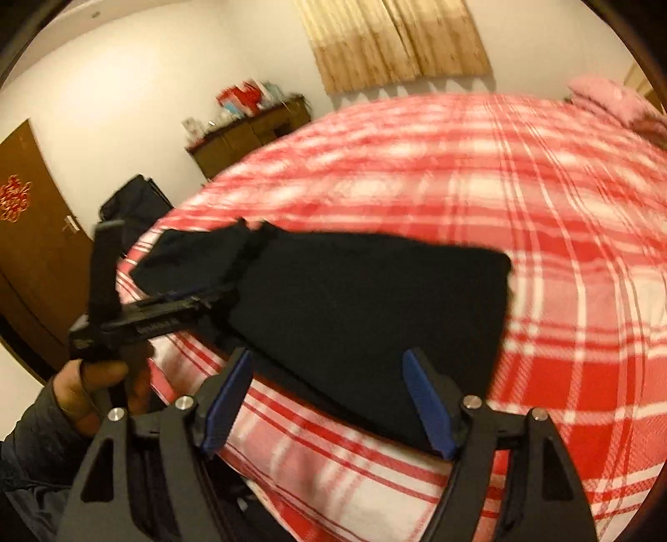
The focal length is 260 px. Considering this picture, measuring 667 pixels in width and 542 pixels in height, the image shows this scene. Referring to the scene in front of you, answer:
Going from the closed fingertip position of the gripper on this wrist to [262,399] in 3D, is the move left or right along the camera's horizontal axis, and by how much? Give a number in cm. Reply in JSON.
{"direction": "left", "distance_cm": 5.2}

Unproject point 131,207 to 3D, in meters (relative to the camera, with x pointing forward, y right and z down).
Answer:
(1.586, -1.606, -0.646)

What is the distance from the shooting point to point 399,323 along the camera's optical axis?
166mm

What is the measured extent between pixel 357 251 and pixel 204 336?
184 mm

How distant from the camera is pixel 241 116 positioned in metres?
1.948

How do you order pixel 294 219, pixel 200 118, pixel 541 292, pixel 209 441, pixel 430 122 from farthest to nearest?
1. pixel 200 118
2. pixel 430 122
3. pixel 294 219
4. pixel 541 292
5. pixel 209 441

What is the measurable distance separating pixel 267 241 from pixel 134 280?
0.324 meters

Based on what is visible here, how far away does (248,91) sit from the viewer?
2.020 m

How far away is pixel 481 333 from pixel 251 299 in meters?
0.202

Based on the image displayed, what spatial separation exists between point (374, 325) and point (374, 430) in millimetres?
71

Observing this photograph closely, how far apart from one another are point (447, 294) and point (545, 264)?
98mm

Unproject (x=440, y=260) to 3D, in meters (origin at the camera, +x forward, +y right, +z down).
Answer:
(0.183, 0.088, -0.019)

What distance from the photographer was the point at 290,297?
0.735 ft

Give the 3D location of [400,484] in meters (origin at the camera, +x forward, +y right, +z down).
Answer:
(0.108, 0.042, 0.113)

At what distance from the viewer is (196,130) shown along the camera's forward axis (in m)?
1.783

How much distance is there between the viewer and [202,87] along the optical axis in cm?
183.0

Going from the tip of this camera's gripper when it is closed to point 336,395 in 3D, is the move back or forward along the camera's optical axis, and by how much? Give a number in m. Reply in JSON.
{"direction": "forward", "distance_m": 0.021}

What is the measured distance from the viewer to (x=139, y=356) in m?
0.188

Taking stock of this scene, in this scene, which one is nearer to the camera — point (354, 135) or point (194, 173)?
point (354, 135)

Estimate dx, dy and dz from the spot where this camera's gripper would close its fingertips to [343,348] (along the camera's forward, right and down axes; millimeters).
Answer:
(42, 11, 7)

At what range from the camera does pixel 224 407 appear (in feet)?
0.256

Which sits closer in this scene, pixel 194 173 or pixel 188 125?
pixel 188 125

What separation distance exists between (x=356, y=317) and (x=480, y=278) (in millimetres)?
96

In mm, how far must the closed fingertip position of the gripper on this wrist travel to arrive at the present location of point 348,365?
38

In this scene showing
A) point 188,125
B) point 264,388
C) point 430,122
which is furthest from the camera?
point 188,125

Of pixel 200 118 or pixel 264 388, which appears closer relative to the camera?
pixel 264 388

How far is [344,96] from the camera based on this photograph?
6.780 feet
